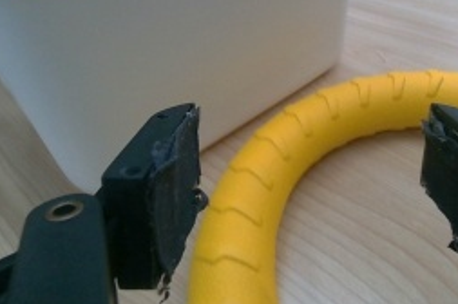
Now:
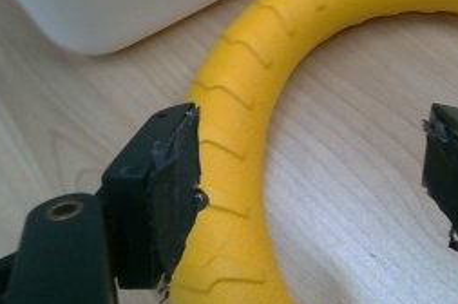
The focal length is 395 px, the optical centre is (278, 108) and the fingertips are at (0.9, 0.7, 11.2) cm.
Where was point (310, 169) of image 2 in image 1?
[319, 280]
